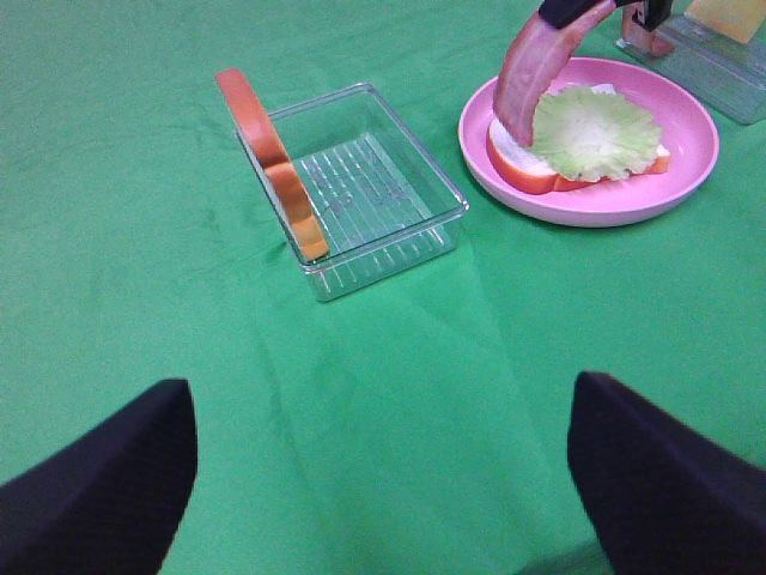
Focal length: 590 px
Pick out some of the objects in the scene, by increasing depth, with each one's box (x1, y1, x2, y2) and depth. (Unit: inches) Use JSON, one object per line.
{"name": "bread slice", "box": [486, 117, 670, 194], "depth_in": 19.1}
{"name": "clear plastic container", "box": [239, 84, 469, 302], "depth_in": 19.9}
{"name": "green lettuce leaf", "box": [529, 86, 662, 182], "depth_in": 20.0}
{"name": "pink plate", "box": [458, 58, 719, 228], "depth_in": 20.1}
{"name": "clear plastic container", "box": [618, 0, 766, 125], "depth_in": 23.1}

